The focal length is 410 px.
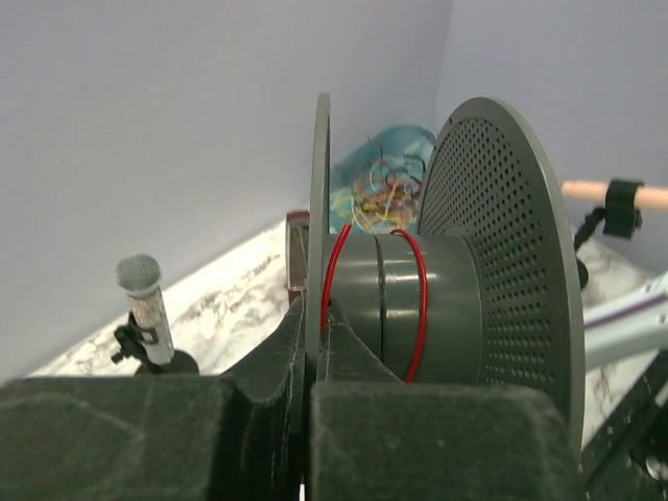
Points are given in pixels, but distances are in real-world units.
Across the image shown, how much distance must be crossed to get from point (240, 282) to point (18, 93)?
1.558 ft

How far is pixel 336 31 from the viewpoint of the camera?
737 millimetres

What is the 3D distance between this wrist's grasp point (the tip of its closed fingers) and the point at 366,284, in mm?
26

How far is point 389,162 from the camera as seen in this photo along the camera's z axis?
1.021 m

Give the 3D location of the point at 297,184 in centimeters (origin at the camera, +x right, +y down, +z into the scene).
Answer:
(-8.8, -16.0, 92.3)

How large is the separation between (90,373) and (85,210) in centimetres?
30.8

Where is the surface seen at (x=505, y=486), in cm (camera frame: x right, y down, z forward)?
(1.2, 1.6, 2.9)

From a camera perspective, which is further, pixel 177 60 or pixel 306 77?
pixel 306 77

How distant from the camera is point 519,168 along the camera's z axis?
0.140 meters

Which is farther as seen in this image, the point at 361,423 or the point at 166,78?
the point at 166,78

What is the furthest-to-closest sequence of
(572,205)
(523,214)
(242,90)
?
1. (572,205)
2. (242,90)
3. (523,214)

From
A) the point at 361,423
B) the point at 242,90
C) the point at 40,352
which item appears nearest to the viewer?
the point at 361,423

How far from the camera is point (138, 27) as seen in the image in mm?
533

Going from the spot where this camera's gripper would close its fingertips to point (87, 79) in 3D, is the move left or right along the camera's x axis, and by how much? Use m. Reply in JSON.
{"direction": "left", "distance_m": 0.322}

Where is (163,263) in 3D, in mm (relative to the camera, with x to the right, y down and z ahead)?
(-343, 16, 806)

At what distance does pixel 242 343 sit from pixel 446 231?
62.4 centimetres

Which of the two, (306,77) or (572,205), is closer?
(306,77)

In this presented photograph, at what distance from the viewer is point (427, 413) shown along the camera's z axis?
32 millimetres

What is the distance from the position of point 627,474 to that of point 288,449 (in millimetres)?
757

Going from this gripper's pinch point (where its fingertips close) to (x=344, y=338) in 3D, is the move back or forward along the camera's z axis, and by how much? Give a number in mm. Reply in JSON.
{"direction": "back", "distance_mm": 47}

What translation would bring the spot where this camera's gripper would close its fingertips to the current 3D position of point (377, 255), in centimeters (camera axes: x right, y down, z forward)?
(2.4, -1.9, 2.6)

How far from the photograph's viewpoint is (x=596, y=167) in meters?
0.829

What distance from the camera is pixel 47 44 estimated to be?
1.588 ft

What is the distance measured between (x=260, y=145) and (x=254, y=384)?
0.762 m

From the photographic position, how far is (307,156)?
886 millimetres

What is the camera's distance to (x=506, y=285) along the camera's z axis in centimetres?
14.7

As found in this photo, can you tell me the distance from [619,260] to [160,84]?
0.921 metres
